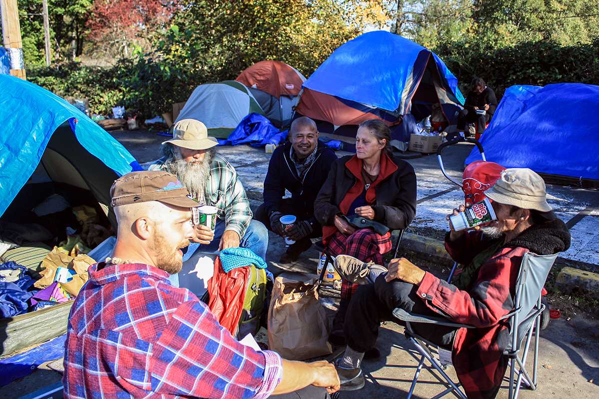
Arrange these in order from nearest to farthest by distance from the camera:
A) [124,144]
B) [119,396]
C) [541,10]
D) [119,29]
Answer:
[119,396]
[124,144]
[541,10]
[119,29]

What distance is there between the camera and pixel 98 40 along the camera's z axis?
27156mm

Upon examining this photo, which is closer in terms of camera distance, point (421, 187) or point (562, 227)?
point (562, 227)

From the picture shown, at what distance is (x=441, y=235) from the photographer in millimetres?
4664

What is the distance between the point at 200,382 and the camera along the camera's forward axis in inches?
54.5

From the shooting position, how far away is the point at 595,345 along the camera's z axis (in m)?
3.11

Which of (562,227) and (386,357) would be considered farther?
(386,357)

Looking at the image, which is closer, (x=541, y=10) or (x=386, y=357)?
(x=386, y=357)

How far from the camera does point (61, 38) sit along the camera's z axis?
28.8 m

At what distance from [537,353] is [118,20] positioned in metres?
27.1

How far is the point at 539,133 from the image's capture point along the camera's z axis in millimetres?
7047

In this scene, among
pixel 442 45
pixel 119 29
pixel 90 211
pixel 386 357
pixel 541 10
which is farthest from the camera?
pixel 119 29

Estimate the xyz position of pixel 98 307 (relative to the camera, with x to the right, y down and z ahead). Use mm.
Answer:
(-580, 313, 1388)

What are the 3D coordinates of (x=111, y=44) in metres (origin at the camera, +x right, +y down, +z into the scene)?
(-10.48, -8.64, 26.80)

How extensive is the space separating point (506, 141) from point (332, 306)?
16.2 ft

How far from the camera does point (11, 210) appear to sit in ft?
15.7

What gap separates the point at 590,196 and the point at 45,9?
24722 mm

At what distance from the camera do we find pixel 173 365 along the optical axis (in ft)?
4.44

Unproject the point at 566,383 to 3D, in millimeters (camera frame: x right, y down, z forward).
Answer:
(1535, 1059, 2758)

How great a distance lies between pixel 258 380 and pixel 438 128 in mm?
9760

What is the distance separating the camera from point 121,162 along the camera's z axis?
13.1ft

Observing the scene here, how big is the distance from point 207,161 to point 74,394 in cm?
239

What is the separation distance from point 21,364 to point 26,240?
191 centimetres
